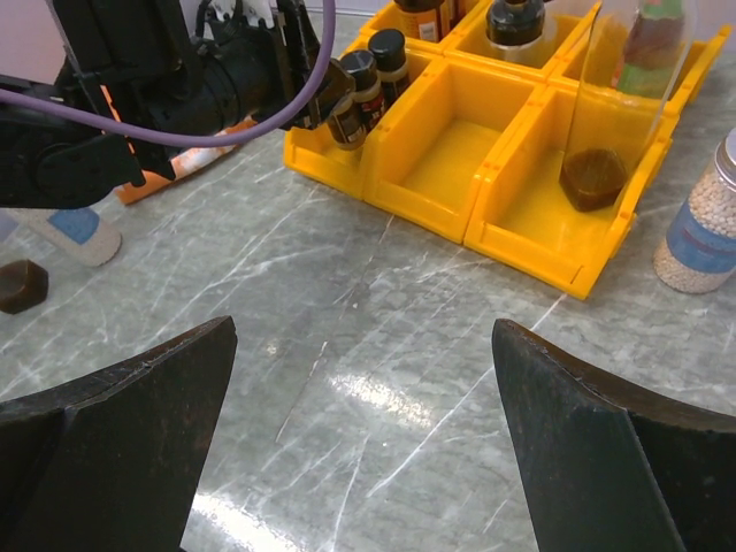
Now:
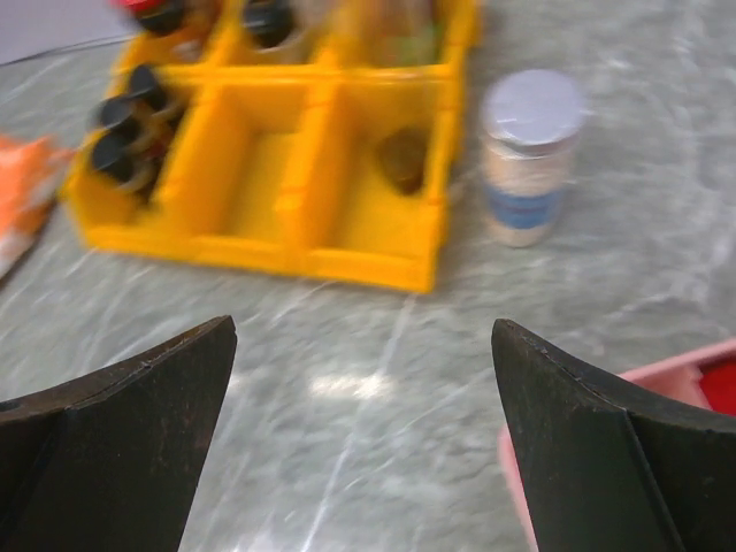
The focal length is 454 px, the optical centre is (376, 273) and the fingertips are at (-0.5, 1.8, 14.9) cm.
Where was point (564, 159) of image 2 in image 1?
out of view
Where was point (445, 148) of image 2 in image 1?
[649, 173]
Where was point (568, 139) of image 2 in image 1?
out of view
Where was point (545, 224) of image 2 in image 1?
[724, 273]
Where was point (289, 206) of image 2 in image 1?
[485, 177]
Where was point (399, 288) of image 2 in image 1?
[558, 285]
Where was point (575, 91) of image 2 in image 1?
out of view
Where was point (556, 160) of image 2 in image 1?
out of view
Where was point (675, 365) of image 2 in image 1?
out of view
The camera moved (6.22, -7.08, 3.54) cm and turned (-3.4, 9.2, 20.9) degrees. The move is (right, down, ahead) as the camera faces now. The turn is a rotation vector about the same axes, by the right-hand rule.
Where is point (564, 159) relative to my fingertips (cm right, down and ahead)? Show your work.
Match in image 1: out of view, so can't triangulate
Depth ≈ 28.3 cm
Right of the camera = (x - centre x) * depth / focal length = (564 - 376) * 28.3 / 454 = 11.7 cm
Down from the camera = (y - centre y) * depth / focal length = (159 - 273) * 28.3 / 454 = -7.1 cm
From the fingertips = (right, down, depth) - fingertips = (11.7, -7.1, 28.3) - (-0.5, 1.8, 14.9) = (12.2, -8.9, 13.4) cm
Would closing now pinch that exact spot? no
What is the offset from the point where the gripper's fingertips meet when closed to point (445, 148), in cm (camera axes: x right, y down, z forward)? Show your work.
Match in image 1: (649, 173)
Lens distortion: small
Corrected for the turn = (649, 173) rotated by (3.4, -9.2, -20.9) degrees = (510, 79)
Parallax in y = 79 - 148 = -69 px
Pixels from centre = 79 - 273 = -194 px
Depth = (focal length * move down - pixels from centre * move ahead) / parallax = (454 * (-7.08) - (-194) * 3.54) / (-69) = (-3214.32 - (-686.76)) / (-69) = -2527.56 / (-69) = 36.6 cm
Right of the camera = (x - centre x) * depth / focal length = (445 - 376) * 36.6 / 454 = 5.6 cm
Down from the camera = (y - centre y) * depth / focal length = (148 - 273) * 36.6 / 454 = -10.1 cm
From the fingertips = (right, down, depth) - fingertips = (5.6, -10.1, 36.6) - (-0.5, 1.8, 14.9) = (6.1, -11.9, 21.7) cm
Would closing now pinch that exact spot? no
